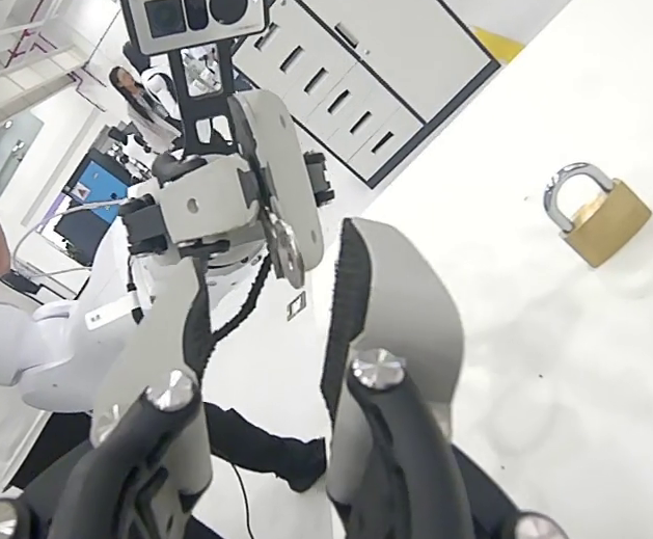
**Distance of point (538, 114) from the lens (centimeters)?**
47

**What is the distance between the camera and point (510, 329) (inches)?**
14

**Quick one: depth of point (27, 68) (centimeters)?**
523

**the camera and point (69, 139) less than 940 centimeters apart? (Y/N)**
Y

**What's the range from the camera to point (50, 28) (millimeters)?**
5352

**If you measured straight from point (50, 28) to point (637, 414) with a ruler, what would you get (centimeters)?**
679

